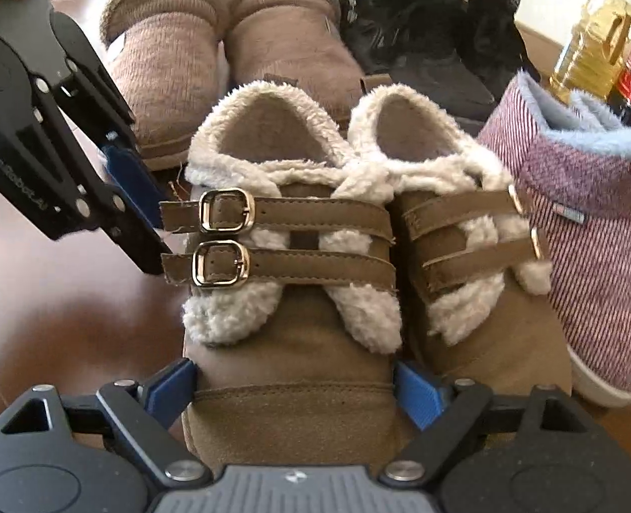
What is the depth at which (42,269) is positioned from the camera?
224 millimetres

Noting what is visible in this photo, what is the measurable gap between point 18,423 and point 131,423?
0.099 ft

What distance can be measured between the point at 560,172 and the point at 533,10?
594 millimetres

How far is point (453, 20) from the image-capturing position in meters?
0.336

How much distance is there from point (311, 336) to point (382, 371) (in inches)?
1.09

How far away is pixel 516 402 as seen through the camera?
0.079m

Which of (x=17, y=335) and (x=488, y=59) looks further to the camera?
(x=488, y=59)

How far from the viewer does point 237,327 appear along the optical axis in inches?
4.51

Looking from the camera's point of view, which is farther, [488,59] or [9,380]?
[488,59]

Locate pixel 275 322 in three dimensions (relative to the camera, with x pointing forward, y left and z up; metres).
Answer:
(0.119, 0.013, -0.021)

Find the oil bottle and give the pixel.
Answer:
[594,38]

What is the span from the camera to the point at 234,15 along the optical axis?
31.4cm

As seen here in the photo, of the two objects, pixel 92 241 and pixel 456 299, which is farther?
pixel 92 241

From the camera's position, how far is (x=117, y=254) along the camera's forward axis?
24.0 cm

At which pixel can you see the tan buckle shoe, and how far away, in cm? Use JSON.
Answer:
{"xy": [290, 311], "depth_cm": 12.0}

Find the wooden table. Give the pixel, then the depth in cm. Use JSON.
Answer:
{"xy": [28, 321], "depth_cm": 19.8}

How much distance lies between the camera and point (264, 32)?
0.306 meters

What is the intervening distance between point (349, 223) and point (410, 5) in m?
0.322

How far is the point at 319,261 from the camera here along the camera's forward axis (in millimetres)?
118

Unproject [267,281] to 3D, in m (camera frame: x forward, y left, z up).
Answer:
(0.114, 0.015, -0.007)
